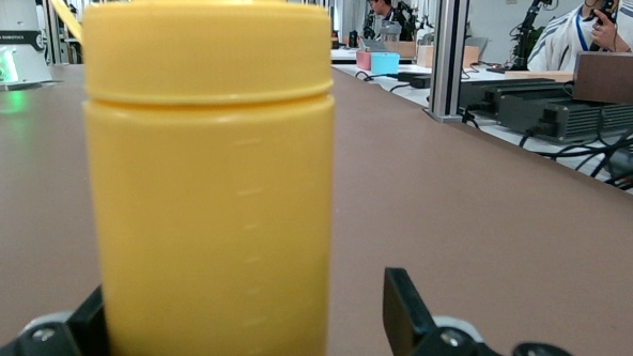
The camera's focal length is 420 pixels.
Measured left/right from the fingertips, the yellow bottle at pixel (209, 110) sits 0.7 cm left.
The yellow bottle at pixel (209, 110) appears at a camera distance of 8.6 cm.
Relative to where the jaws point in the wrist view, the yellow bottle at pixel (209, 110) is 7.1 cm up.
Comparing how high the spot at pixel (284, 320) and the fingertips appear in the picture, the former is lower.
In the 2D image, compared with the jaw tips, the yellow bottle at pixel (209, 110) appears higher.
